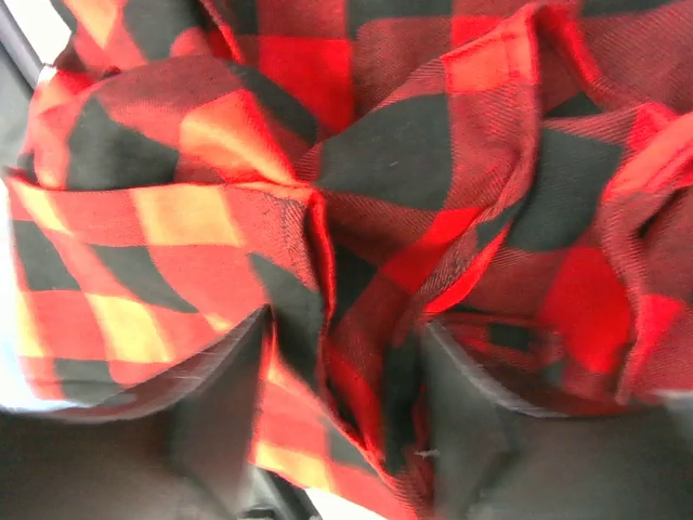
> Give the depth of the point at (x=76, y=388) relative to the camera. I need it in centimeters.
23.2 centimeters
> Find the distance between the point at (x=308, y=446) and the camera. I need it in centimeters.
19.1 centimeters
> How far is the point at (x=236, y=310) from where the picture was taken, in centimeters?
15.5 centimeters
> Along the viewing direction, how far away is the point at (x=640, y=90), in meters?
0.111 meters
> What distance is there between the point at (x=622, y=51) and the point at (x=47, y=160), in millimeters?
197 millimeters
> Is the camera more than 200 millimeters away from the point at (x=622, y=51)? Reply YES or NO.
NO
